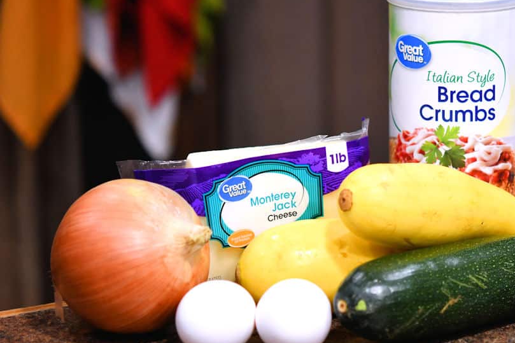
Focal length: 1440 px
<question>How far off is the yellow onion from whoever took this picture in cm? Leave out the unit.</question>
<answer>80.6</answer>
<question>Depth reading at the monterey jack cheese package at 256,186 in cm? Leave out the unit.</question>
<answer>89.0</answer>
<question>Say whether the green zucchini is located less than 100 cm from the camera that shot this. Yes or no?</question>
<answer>yes</answer>
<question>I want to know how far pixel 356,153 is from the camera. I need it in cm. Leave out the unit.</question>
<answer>92.2</answer>
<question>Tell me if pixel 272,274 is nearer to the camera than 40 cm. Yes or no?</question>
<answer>no</answer>
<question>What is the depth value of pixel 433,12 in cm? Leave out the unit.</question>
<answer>89.7</answer>
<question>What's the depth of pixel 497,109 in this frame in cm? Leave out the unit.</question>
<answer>92.0</answer>
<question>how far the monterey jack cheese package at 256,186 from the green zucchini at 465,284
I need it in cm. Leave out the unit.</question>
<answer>15.1</answer>
